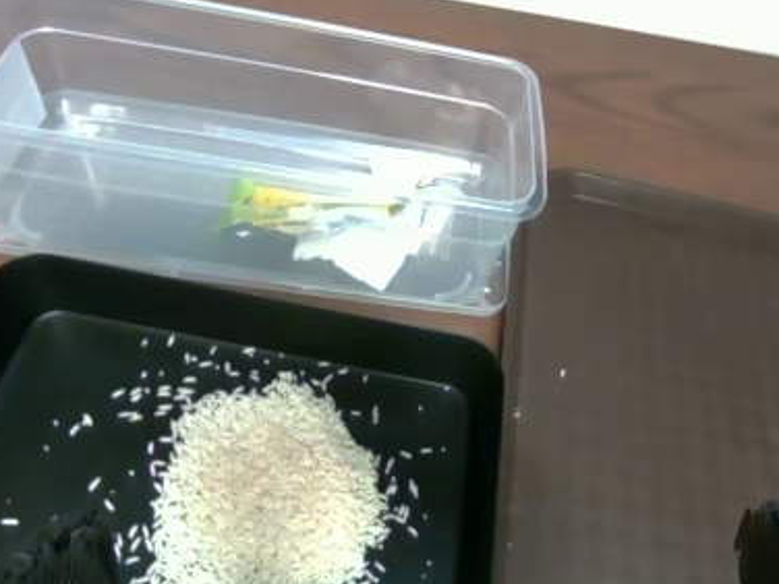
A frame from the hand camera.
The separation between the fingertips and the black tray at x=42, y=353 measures 13 inches.
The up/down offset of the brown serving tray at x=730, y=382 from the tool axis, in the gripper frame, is 6 inches down.
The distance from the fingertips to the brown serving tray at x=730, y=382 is 15 inches.
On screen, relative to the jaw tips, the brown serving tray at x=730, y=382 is higher.
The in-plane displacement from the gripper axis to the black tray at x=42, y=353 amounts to 8 inches left and 4 inches down.
